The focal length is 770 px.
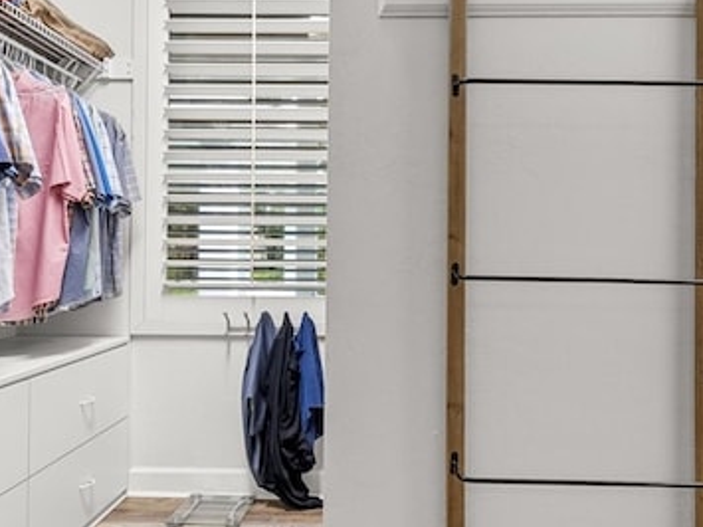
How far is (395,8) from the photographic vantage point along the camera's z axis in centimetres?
131

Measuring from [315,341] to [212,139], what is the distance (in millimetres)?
981

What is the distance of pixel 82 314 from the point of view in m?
3.35

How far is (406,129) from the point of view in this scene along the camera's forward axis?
1.31 m

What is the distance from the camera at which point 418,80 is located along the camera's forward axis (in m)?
1.31

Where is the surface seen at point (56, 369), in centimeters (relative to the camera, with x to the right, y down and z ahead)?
(-96, 35, 258)

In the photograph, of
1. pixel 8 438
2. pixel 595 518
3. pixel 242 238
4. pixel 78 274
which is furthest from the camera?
pixel 242 238

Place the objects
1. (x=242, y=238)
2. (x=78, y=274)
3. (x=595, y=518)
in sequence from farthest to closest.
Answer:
(x=242, y=238)
(x=78, y=274)
(x=595, y=518)

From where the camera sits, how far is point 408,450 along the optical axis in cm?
130

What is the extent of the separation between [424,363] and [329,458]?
0.76ft

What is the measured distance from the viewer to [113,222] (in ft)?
10.2

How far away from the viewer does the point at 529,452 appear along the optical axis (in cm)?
128

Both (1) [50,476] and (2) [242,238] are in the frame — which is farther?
(2) [242,238]

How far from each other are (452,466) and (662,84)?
687 mm

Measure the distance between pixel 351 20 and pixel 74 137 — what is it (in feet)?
5.28

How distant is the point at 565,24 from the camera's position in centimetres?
129

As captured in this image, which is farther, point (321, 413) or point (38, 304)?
point (321, 413)

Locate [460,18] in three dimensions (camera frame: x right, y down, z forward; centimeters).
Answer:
(18, -39, 123)

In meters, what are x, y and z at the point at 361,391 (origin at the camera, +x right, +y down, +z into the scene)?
(0.02, 0.22, 1.31)

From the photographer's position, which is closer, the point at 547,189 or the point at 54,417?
the point at 547,189

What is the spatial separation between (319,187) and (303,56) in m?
0.56

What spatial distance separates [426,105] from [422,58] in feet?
0.27

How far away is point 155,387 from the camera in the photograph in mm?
3362
